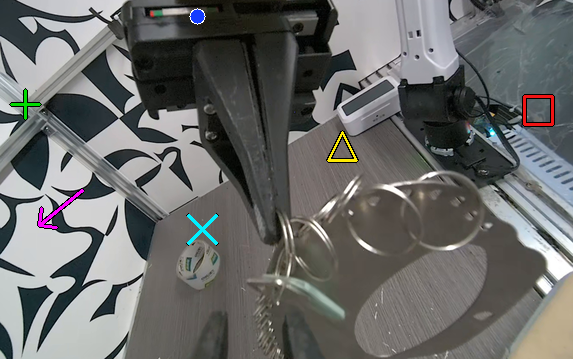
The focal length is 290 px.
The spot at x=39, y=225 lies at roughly 57.5 cm from the camera.
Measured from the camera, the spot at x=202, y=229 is 73.8 cm away.
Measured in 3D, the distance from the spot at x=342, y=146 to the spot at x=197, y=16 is 56.9 cm.
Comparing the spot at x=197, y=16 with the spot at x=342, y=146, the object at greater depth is the spot at x=342, y=146.
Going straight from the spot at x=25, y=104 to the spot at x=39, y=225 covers 28.5 cm.
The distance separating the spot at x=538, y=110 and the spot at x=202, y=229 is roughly 69.6 cm.
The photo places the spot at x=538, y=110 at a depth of 49.3 cm.
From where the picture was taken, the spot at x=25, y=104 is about 62.1 cm away.
